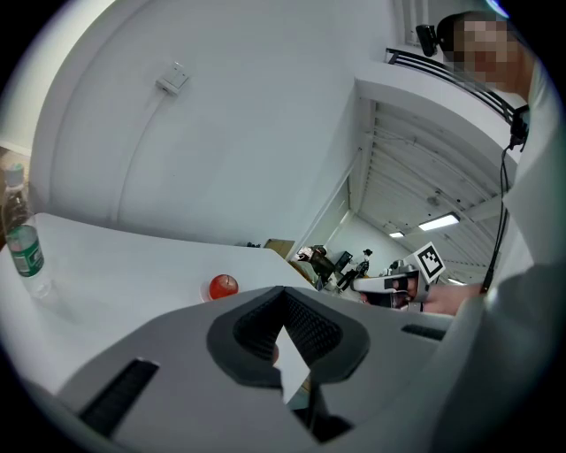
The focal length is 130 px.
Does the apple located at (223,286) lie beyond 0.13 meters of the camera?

Yep.

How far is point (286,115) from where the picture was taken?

0.593 meters.

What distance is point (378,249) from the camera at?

4.551 meters.

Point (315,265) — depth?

2.244 meters.

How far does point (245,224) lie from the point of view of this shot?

0.855 meters.

